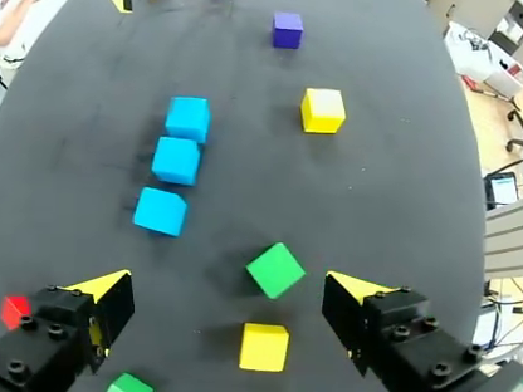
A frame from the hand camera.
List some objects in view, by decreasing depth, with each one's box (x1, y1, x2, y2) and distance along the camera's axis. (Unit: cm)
1. purple cube: [273, 13, 303, 49]; 24.4 cm
2. blue cube: [166, 97, 210, 144]; 21.7 cm
3. yellow cube: [300, 88, 346, 133]; 21.0 cm
4. blue cube: [152, 137, 200, 186]; 20.6 cm
5. blue cube: [133, 187, 187, 236]; 19.4 cm
6. green cube: [246, 242, 306, 299]; 17.5 cm
7. yellow cube: [239, 323, 289, 372]; 15.8 cm

